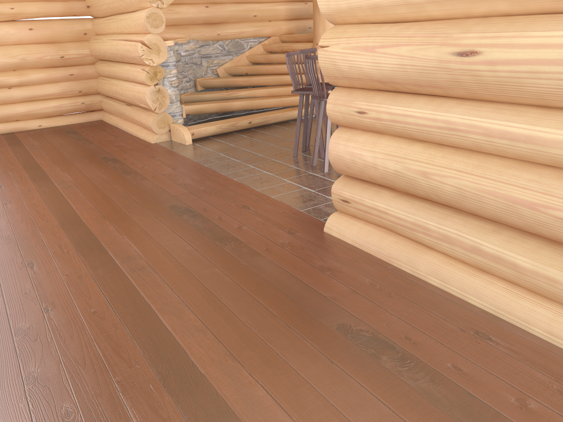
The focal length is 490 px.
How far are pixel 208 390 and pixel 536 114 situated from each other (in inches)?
85.6

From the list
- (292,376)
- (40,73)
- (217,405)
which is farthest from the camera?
(40,73)

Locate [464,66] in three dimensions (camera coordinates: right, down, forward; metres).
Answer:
(1.01, -0.80, 2.69)

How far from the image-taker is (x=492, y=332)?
8.86 feet

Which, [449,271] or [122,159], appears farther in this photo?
[122,159]

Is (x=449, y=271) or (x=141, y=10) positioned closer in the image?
(x=449, y=271)

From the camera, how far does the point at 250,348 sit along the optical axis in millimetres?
2687

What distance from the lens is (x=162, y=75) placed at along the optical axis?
7.48m

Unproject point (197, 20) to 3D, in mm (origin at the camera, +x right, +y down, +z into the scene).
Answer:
(-1508, -3436, 8770)

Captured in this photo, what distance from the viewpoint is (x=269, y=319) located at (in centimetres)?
294

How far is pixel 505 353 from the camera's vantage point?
2.53 meters

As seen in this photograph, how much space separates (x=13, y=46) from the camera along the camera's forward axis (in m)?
8.94

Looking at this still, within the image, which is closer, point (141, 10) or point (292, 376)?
point (292, 376)

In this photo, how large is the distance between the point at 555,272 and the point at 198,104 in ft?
21.6

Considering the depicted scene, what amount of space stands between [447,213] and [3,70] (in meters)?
8.87

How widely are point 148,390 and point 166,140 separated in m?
5.91

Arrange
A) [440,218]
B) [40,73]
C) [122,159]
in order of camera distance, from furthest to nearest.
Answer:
[40,73] > [122,159] > [440,218]

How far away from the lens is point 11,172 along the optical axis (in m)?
6.52

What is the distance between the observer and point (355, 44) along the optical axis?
338 centimetres

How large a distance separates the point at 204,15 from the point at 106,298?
22.6 feet

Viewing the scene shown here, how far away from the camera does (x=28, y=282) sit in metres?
3.55

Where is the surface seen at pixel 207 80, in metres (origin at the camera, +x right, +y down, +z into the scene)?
(-1.37, -2.42, 9.03)

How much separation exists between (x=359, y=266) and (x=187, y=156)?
13.0ft
